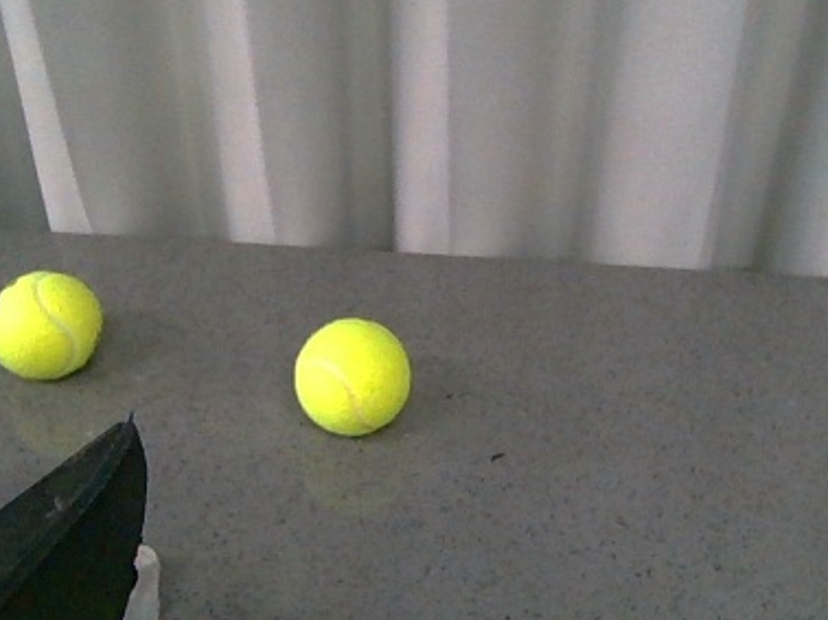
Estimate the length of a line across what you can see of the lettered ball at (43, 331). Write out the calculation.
True span ≈ 6.7 cm
Endpoints: (43, 272), (43, 380)
Span in the image = 380 - 272 = 108 px
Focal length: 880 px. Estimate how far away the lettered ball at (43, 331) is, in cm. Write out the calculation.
Distance = focal length * true span / span in the image = 880 * 6.7 / 108 = 54.6 cm
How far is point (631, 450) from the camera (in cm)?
51.3
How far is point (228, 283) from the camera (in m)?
0.669
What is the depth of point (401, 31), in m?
0.623
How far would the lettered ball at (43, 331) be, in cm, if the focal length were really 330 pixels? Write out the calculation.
Distance = focal length * true span / span in the image = 330 * 6.7 / 108 = 20.5 cm
